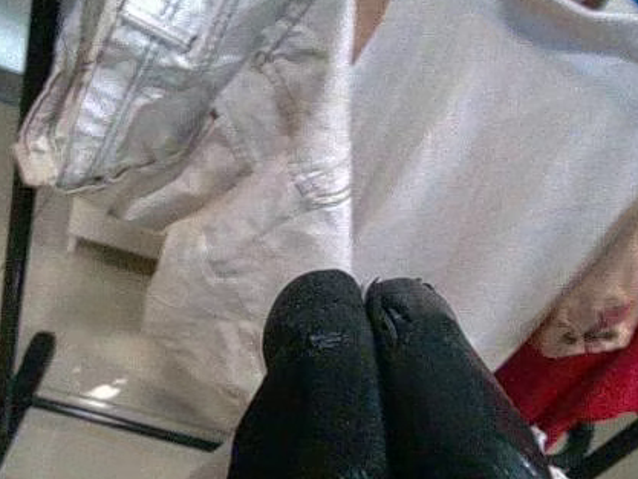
Input: Given 12 in, is point (172, 201) nearer the camera than that? True or false?
Output: false
Input: Depth of point (149, 224) from the viewer (inches)? Leave out the unit.
Output: 23.0
Input: Has point (522, 112) got more than 12 in of space between it and the camera? True or false?
Output: true
